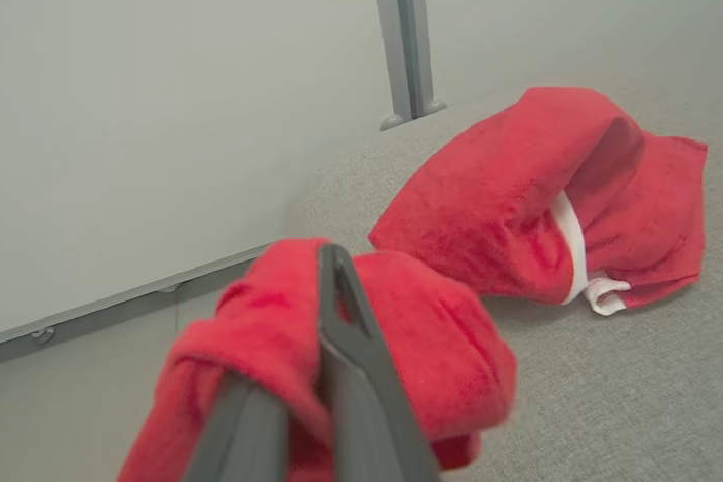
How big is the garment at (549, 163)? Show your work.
Actual span ≈ 11.1 cm
Edge pixels: (527, 297), (562, 88)
Span in pixels = √((562 − 527)² + (297 − 88)²) = 212 px
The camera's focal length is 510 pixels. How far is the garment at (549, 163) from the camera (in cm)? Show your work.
Distance = focal length × actual span / span in pixels = 510 × 11.1 / 212 = 26.7 cm
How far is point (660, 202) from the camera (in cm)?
25.9
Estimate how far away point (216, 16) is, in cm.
66.8
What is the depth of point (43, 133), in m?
0.686
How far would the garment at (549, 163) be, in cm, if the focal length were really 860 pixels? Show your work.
Distance = focal length × actual span / span in pixels = 860 × 11.1 / 212 = 45.0 cm
